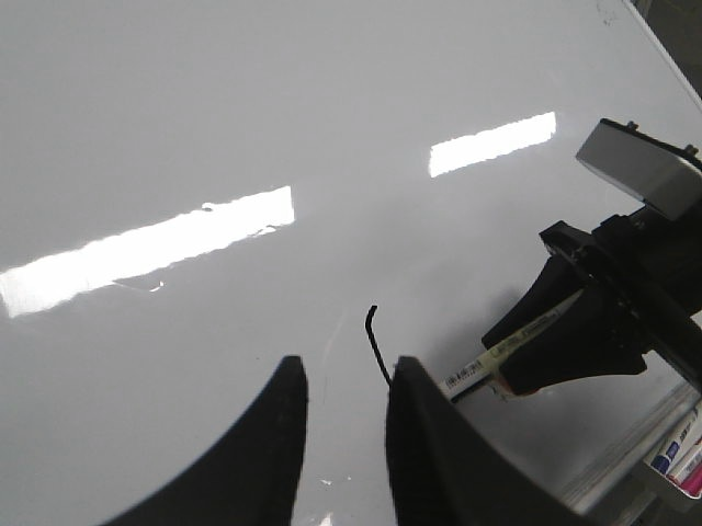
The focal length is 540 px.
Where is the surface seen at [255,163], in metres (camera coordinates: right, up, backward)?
(-0.062, 0.050, -0.347)

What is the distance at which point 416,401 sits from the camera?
9.9 cm

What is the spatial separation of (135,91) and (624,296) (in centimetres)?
30.3

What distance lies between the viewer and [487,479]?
7.3 centimetres

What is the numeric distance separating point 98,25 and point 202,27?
66 mm

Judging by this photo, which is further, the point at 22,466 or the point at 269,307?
the point at 269,307

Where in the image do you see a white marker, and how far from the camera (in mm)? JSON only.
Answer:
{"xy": [494, 355], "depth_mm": 316}

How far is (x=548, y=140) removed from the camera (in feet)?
1.686

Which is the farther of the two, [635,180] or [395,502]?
[635,180]

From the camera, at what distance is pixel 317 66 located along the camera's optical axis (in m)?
0.410

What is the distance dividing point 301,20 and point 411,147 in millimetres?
130

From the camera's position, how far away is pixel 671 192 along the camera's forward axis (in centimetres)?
25.1

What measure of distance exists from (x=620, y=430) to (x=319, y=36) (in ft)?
1.230

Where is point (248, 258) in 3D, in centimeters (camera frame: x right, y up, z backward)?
(-6.0, -1.0, -31.6)

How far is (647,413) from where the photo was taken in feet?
1.402

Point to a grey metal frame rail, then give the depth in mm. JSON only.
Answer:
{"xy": [625, 461], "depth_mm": 388}

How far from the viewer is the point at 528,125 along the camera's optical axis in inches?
19.98

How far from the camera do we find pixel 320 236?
34.9 centimetres

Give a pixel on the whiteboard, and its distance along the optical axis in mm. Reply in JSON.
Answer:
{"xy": [221, 110], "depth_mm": 352}
